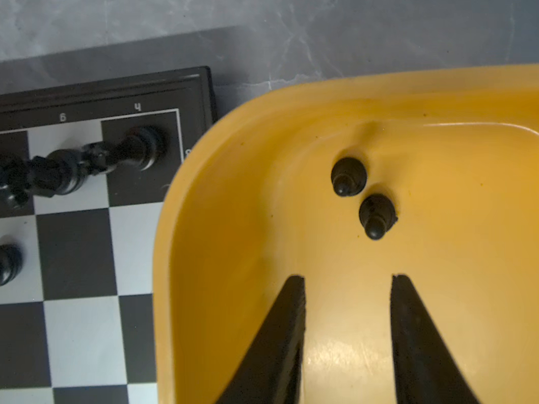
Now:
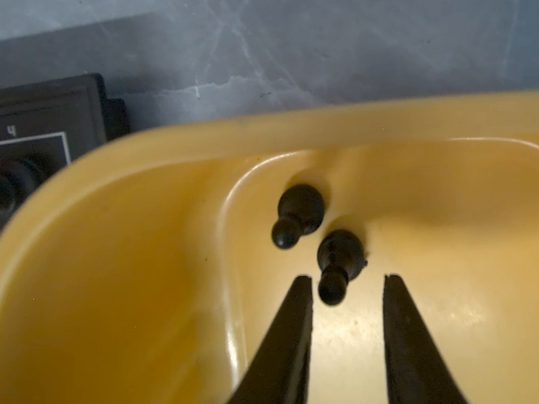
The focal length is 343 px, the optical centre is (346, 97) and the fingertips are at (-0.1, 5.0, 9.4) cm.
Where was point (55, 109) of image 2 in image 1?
[173, 91]
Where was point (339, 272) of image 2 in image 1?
[381, 218]
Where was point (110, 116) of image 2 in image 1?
[211, 99]
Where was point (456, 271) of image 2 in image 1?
[467, 226]
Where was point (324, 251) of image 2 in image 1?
[365, 207]
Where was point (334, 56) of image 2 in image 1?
[376, 61]
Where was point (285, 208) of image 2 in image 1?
[339, 171]
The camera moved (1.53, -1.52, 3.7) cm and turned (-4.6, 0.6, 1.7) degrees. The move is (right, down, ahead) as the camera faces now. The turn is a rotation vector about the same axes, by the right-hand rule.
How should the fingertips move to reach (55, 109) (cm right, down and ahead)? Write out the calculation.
Match in image 1: (173, 91)
Lens distortion: small
Corrected for the turn = (173, 91) rotated by (4.6, -0.6, -1.7) degrees = (167, 69)
Disparity in x = 167 - 55 = 112 px
Pixels from centre = 167 - 346 = -179 px
Depth = (focal length · move right - pixels from centre · move ahead) / disparity = (343 · 1.53 - (-179) · 3.7) / 112 = (524.79 - (-662.3)) / 112 = 1187.09 / 112 = 10.6 cm
Right of the camera = (x - centre x) · depth / focal length = (55 - 346) · 10.6 / 343 = -9.0 cm
Down from the camera = (y - centre y) · depth / focal length = (109 - 97) · 10.6 / 343 = 0.4 cm
From the fingertips = (right, down, depth) - fingertips = (-9.0, 0.4, 10.6) - (-0.1, 5.0, 9.4) = (-8.9, -4.6, 1.2) cm
Is that point where the fingertips would close? no
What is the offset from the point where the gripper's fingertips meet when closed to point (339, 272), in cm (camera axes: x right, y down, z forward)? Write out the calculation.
Match in image 1: (381, 218)
Lens distortion: small
Corrected for the turn = (381, 218) rotated by (4.6, -0.6, -1.7) degrees = (380, 187)
Disparity in y = 187 - 272 = -85 px
Pixels from centre = 187 - 97 = 90 px
Depth = (focal length · move down - pixels from centre · move ahead) / disparity = (343 · (-1.52) - 90 · 3.7) / (-85) = (-521.36 - 333) / (-85) = -854.36 / (-85) = 10.1 cm
Right of the camera ≈ -0.2 cm
Down from the camera ≈ 4.8 cm
From the fingertips = (right, down, depth) - fingertips = (-0.2, 4.8, 10.1) - (-0.1, 5.0, 9.4) = (-0.1, -0.2, 0.7) cm
Is that point where the fingertips would close? maybe
